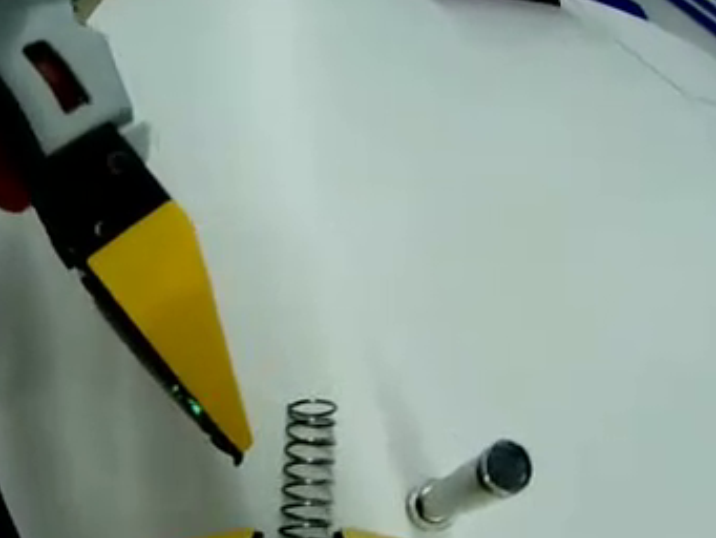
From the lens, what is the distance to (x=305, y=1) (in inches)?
14.44

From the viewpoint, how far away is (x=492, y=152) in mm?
233

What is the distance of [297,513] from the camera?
11.4 centimetres

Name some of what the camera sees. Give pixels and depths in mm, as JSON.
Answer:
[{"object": "spring", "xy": [309, 476], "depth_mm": 123}, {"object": "pin", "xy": [471, 484], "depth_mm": 80}]

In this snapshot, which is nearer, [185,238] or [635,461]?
[185,238]

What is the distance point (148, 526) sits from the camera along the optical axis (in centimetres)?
10.7

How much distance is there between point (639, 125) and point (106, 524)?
0.415 metres

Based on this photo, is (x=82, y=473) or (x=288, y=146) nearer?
(x=82, y=473)

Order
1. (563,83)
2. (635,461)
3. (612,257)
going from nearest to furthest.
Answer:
(635,461)
(612,257)
(563,83)

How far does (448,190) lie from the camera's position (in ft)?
0.683

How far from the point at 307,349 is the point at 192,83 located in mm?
204

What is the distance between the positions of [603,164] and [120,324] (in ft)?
0.906

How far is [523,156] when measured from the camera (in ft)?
0.773

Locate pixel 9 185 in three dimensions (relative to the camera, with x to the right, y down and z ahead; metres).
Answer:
(-0.100, -0.028, 0.099)

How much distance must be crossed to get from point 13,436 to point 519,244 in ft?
0.726

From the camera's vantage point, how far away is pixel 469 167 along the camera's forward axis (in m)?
0.222

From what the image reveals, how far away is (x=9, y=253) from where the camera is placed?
16.3 cm

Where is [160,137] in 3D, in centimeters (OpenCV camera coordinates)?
(-10.4, -7.5, 21.8)
